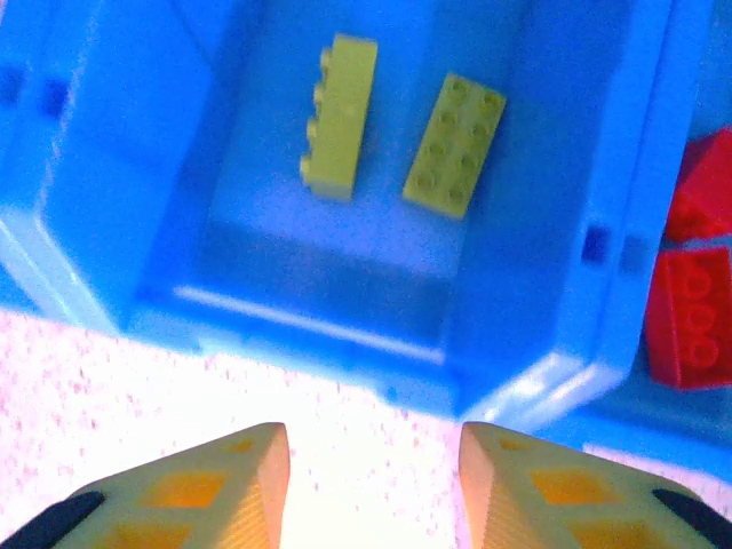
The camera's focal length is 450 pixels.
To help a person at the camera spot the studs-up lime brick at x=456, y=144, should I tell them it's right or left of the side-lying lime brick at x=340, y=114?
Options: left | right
right
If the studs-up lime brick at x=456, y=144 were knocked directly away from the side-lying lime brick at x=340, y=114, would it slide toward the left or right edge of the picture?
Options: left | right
right
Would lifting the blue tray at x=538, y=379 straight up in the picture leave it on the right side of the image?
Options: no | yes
yes
